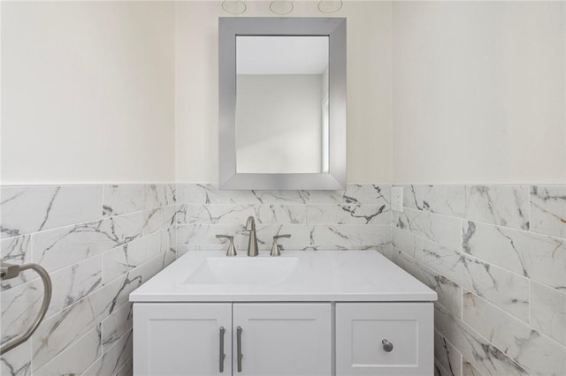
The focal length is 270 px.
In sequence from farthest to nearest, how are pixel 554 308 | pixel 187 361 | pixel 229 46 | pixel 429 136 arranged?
pixel 229 46 → pixel 429 136 → pixel 187 361 → pixel 554 308

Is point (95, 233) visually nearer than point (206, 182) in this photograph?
Yes

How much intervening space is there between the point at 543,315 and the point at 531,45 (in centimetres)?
59

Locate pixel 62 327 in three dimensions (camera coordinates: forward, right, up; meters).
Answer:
(0.67, -0.55, -0.35)

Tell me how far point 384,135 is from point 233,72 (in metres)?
0.78

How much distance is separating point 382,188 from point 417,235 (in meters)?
0.31

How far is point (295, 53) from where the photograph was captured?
123 cm

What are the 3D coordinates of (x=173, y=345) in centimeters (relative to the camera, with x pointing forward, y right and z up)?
(76, -31, -45)

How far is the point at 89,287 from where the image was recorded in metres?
0.75

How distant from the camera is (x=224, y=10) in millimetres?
1290

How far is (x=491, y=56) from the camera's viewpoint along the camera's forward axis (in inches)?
27.6

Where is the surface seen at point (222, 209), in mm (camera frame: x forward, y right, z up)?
(1293, -295, -105)

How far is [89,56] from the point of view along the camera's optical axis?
0.77 m

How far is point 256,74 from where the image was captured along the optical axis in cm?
123

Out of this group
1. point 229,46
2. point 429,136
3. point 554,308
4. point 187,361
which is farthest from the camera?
point 229,46

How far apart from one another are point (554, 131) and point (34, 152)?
1.13 metres

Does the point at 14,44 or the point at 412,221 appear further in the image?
the point at 412,221

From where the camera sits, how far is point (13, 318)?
21.3 inches

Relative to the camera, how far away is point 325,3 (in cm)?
128

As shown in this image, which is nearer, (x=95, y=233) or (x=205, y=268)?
(x=95, y=233)

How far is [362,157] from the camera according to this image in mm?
1311

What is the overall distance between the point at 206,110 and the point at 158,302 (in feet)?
2.92

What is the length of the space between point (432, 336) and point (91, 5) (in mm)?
1375
